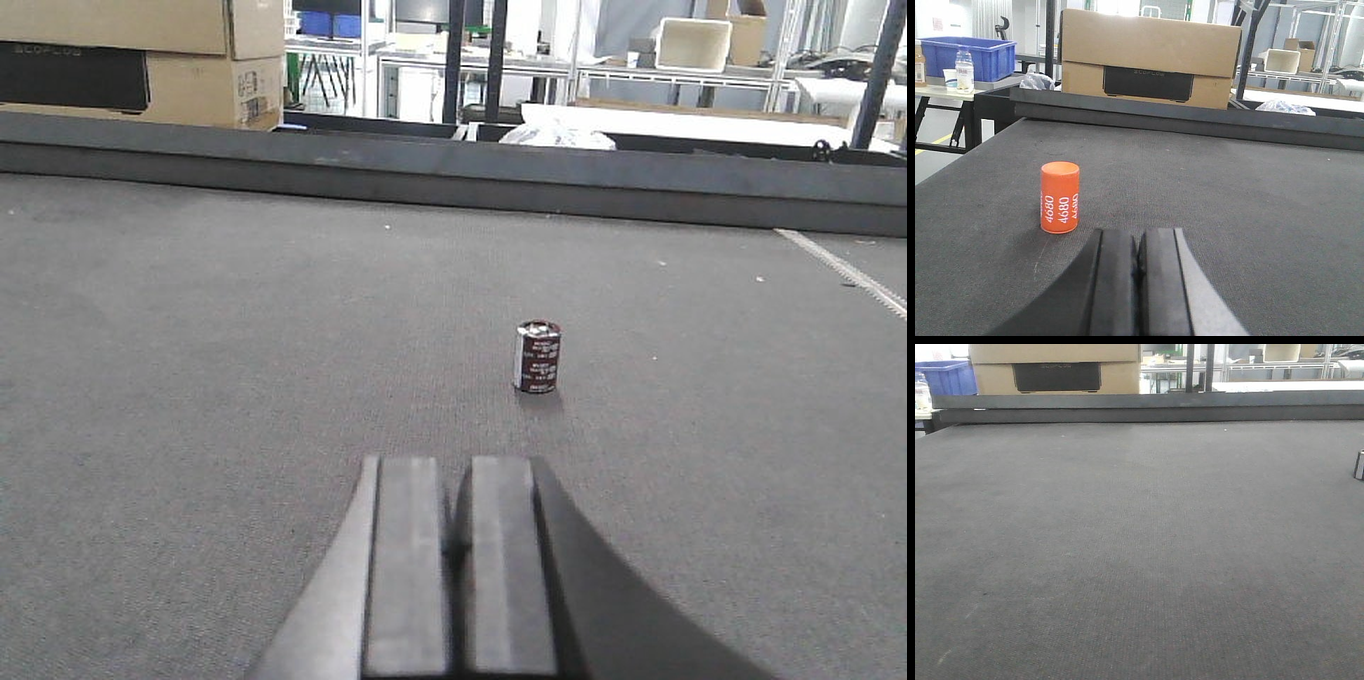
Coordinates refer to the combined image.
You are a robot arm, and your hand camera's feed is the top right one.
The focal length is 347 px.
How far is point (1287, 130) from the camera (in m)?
0.94
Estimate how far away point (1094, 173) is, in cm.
62.1
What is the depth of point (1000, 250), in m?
0.38
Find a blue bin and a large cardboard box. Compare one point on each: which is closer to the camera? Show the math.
Blue bin: at (991, 63), depth ≈ 154.5 cm
Large cardboard box: at (1150, 58), depth ≈ 91.9 cm
Depths: 91.9 < 154.5
Answer: large cardboard box
